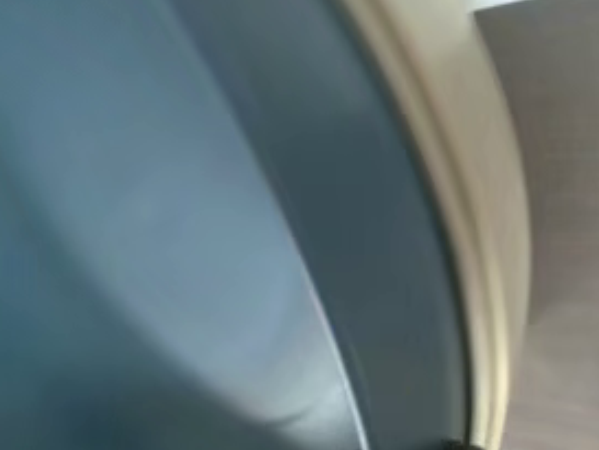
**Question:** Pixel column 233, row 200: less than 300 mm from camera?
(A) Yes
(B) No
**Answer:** (A)

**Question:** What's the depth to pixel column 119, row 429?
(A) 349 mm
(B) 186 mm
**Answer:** (B)

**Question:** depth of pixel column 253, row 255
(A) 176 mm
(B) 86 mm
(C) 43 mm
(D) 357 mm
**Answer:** (A)

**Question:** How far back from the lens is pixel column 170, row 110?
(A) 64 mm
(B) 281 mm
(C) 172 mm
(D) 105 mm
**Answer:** (C)

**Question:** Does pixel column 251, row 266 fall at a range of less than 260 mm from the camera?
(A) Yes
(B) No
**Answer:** (A)

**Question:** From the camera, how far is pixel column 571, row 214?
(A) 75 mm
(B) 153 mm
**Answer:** (B)

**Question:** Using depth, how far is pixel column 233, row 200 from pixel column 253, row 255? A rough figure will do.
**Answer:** 14 mm

